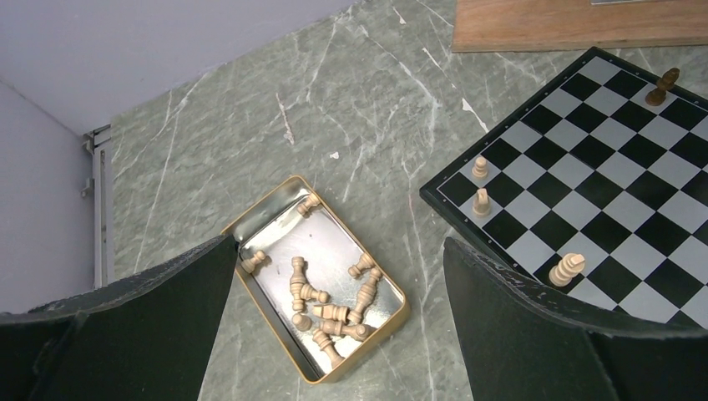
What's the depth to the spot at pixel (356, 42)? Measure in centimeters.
about 54.9cm
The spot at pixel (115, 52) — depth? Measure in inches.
about 20.9in
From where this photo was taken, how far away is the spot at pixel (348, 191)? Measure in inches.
about 17.2in
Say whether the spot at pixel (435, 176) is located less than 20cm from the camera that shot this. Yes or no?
no
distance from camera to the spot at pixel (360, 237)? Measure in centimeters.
about 40.8cm
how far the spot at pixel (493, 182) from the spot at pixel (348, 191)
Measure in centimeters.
about 16.4cm
